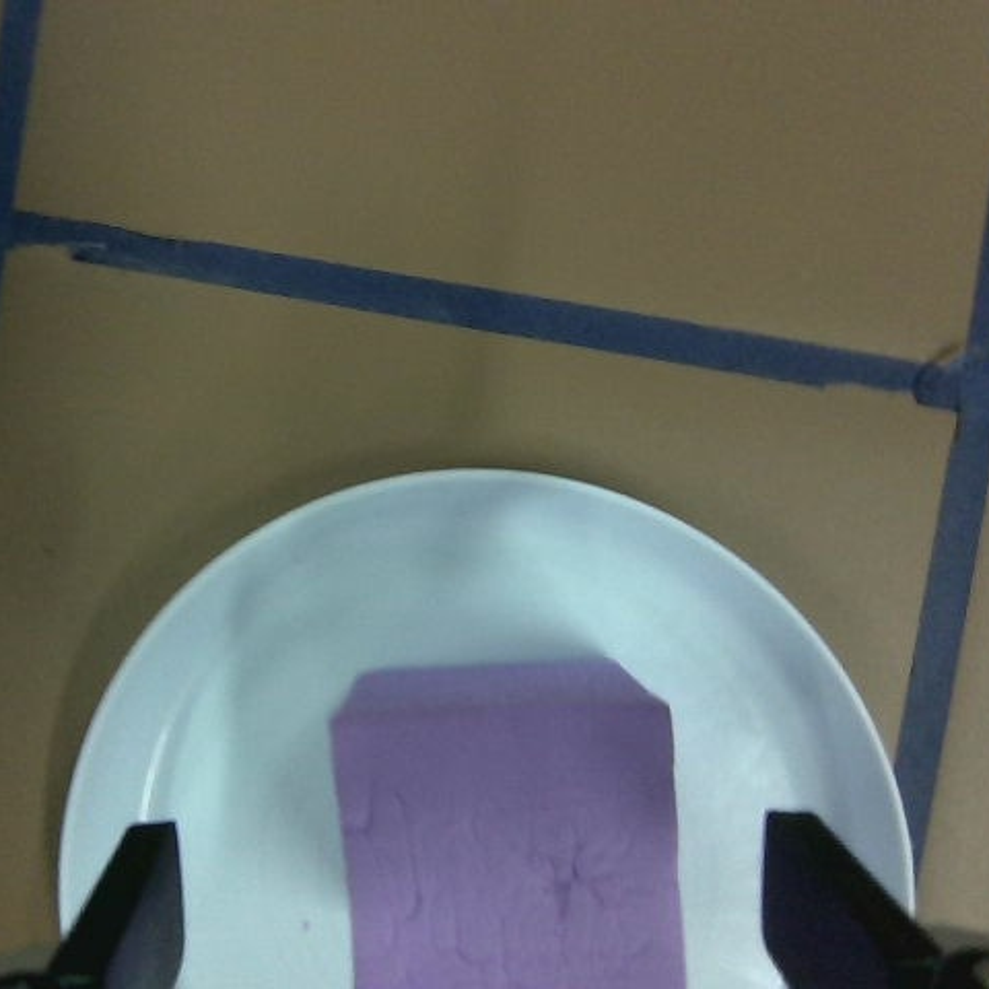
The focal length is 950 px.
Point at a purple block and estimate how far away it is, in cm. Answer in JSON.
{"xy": [509, 814], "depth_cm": 17.2}
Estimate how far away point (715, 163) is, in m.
0.222
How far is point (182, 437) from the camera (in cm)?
22.6
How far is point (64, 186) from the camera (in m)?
0.228
